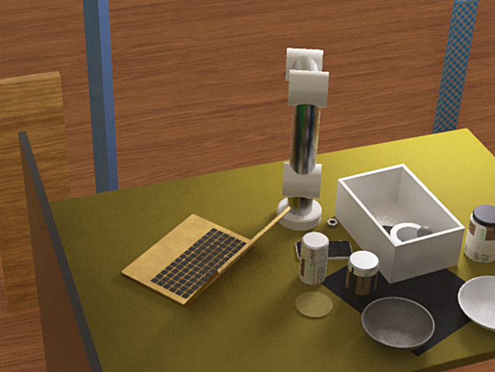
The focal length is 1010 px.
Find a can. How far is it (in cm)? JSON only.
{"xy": [361, 277], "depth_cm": 240.6}
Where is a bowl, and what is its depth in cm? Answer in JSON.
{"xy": [397, 324], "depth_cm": 239.7}
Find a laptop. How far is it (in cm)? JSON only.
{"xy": [190, 259], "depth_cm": 255.5}
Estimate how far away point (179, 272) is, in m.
2.513
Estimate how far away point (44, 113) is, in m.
3.331
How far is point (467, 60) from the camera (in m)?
4.482
